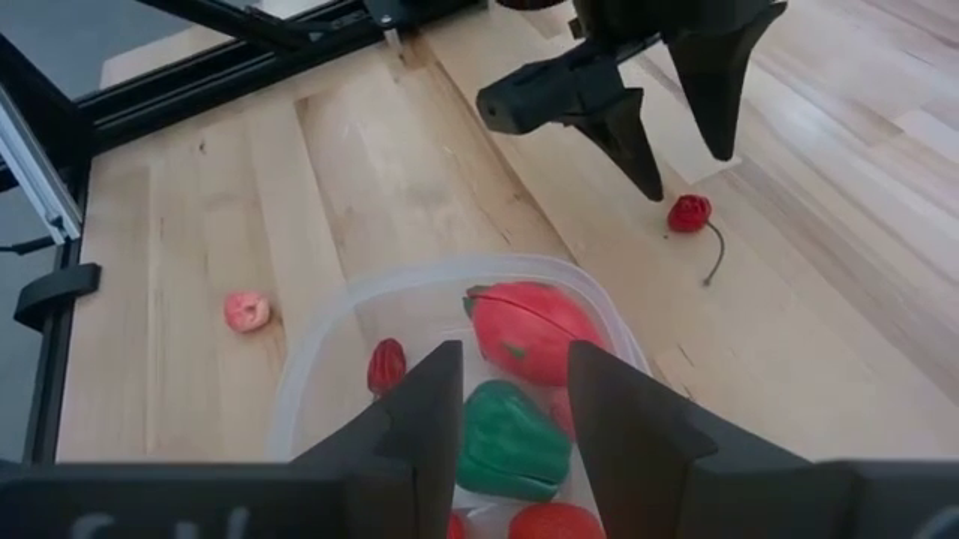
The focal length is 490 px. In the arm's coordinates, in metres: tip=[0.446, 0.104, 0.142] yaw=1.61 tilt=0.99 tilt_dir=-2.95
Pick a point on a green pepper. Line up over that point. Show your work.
Green pepper: at (517, 448)
Spot straight below the gripper: (564, 471)
Offset right in the image ≈ -0.017 m
Offset up in the image ≈ 0.007 m
Image right, in the arm's axes = (cos(yaw), sin(yaw)) = (cos(1.61), sin(1.61)) = (-0.039, 0.999)
Image up, in the arm's axes = (-sin(yaw), cos(yaw)) = (-0.999, -0.039)
Move = offset right × image right + offset up × image up = -0.017 × (-0.039, 0.999) + 0.007 × (-0.999, -0.039) = (-0.006, -0.017) m
Target = tip + move = (0.446, 0.104) + (-0.006, -0.017) = (0.440, 0.087) m
Length of the move = √((-0.006)² + (-0.017)²) = 0.018 m
Lined up already (within 0.02 m)? 0.018 < 0.02, so yes
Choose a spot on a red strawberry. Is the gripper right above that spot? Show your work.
Red strawberry: at (571, 517)
Spot straight below the gripper: (564, 471)
Offset right in the image ≈ 0.001 m
Offset up in the image ≈ -0.017 m
Image right, in the arm's axes = (cos(yaw), sin(yaw)) = (cos(1.61), sin(1.61)) = (-0.039, 0.999)
Image up, in the arm's axes = (-sin(yaw), cos(yaw)) = (-0.999, -0.039)
Move = offset right × image right + offset up × image up = 0.001 × (-0.039, 0.999) + (-0.017) × (-0.999, -0.039) = (0.017, 0.002) m
Target = tip + move = (0.446, 0.104) + (0.017, 0.002) = (0.463, 0.106) m
Length of the move = √(0.017² + 0.002²) = 0.017 m
Lined up (within 0.02 m)? 0.017 < 0.02, so yes
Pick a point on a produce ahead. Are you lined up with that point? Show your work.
Produce ahead: at (528, 319)
Spot straight below the gripper: (564, 471)
Offset right in the image ≈ -0.009 m
Offset up in the image ≈ 0.062 m
Image right, in the arm's axes = (cos(yaw), sin(yaw)) = (cos(1.61), sin(1.61)) = (-0.039, 0.999)
Image up, in the arm's axes = (-sin(yaw), cos(yaw)) = (-0.999, -0.039)
Move = offset right × image right + offset up × image up = -0.009 × (-0.039, 0.999) + 0.062 × (-0.999, -0.039) = (-0.062, -0.011) m
Target = tip + move = (0.446, 0.104) + (-0.062, -0.011) = (0.384, 0.093) m
Length of the move = √((-0.062)² + (-0.011)²) = 0.063 m
Lined up (within 0.02 m)? 0.063 ≥ 0.02, so no
